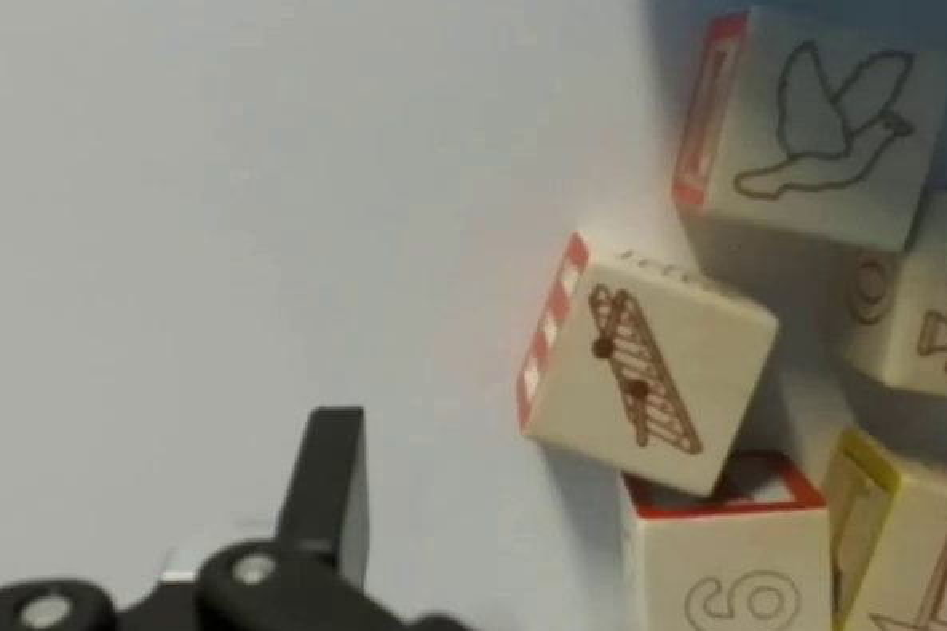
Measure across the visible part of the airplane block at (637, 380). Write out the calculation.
Actual size: about 3.1 cm
Edges: (607, 463), (679, 267)
Size in the image = sqrt((679 - 607)^2 + (463 - 267)^2) = 209 px
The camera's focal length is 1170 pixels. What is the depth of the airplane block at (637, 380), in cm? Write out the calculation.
Distance from the camera = focal length * actual size / size in the image = 1170 * 3.1 / 209 = 17.4 cm
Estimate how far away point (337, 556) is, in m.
0.126
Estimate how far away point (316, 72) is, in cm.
19.4
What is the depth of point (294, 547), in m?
0.120
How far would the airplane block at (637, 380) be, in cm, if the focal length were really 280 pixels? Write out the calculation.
Distance from the camera = focal length * actual size / size in the image = 280 * 3.1 / 209 = 4.2 cm
